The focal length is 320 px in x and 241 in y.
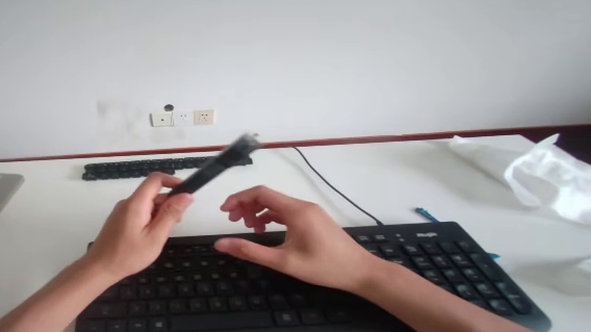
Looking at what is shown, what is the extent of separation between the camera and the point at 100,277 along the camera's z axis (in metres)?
0.234

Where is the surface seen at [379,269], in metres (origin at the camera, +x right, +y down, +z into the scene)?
(0.064, 0.114, 0.304)

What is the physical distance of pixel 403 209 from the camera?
0.487m

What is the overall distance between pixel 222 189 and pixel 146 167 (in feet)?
0.436

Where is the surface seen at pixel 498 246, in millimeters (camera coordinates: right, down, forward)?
(206, 120, 457)

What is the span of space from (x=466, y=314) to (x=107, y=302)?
0.295 meters

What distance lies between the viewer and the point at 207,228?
0.340 m

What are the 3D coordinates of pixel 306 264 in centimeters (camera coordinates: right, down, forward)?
(0.8, 10.8, 28.3)

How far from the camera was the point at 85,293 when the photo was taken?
22.6cm

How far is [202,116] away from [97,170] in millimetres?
944

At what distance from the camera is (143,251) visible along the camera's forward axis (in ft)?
0.838

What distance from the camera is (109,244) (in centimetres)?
24.3

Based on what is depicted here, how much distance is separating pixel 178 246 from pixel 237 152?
178 mm

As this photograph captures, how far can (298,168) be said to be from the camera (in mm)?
520

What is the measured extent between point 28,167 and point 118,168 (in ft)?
0.499

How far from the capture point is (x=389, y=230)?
425mm

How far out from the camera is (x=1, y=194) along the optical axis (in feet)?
1.143
